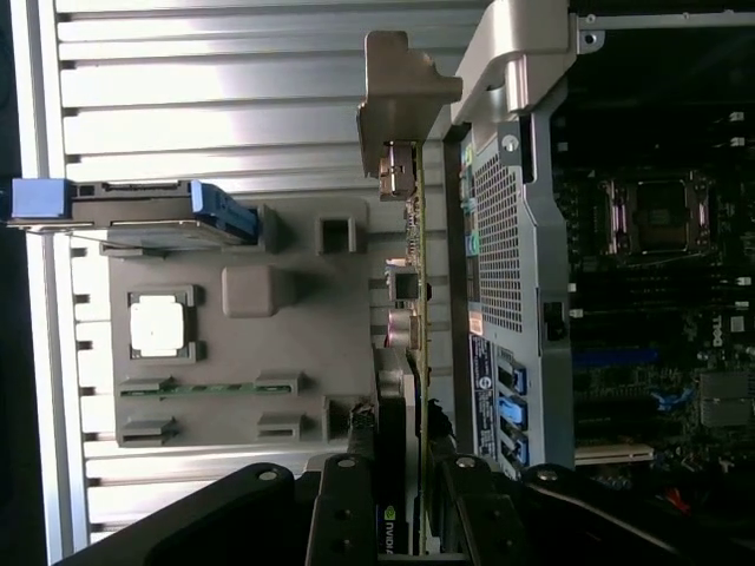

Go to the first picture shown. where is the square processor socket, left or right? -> right
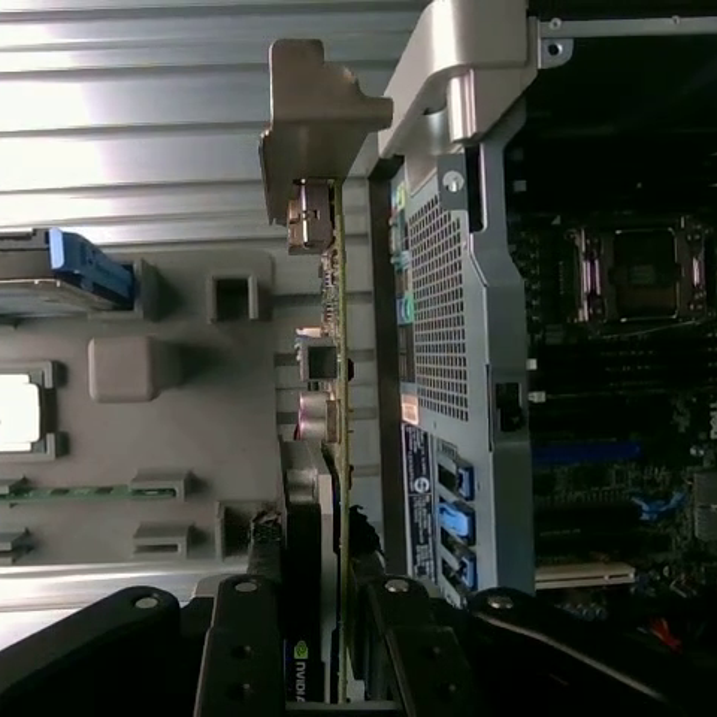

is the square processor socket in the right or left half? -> right
